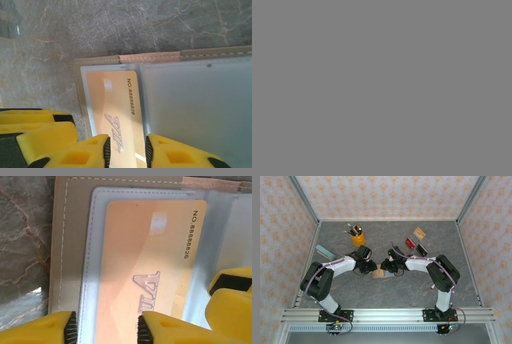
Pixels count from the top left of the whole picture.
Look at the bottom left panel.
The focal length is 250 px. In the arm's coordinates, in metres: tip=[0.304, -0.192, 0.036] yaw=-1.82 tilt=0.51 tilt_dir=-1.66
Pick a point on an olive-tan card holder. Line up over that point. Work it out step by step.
Olive-tan card holder: pixel (68, 242)
Where the gripper would land: (87, 298)
Offset right in the image: about -0.006 m
Offset up in the image: about 0.026 m
Image right, in the arm's axes = (cos(yaw), sin(yaw)) = (cos(-1.82), sin(-1.82)) = (-0.247, -0.969)
Image up, in the arm's axes = (-sin(yaw), cos(yaw)) = (0.969, -0.247)
Move = offset right * image right + offset up * image up = -0.006 * (-0.247, -0.969) + 0.026 * (0.969, -0.247) = (0.027, -0.001) m
Goal = tip + move = (0.304, -0.192) + (0.027, -0.001) = (0.331, -0.193) m
Length of the move = sqrt(0.027^2 + (-0.001)^2) = 0.027 m
Already lined up (within 0.02 m)? 0.027 >= 0.02, so no
